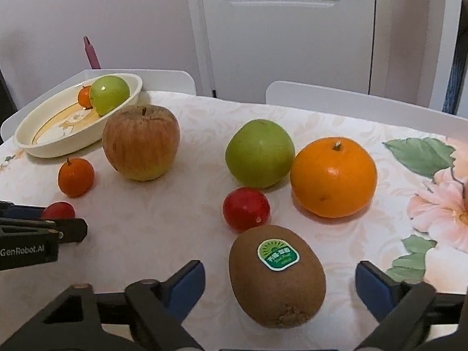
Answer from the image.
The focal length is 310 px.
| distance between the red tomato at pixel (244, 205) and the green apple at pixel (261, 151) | 4.3 cm |
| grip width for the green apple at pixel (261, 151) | 5.2 cm |
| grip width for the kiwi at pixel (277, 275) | 4.7 cm |
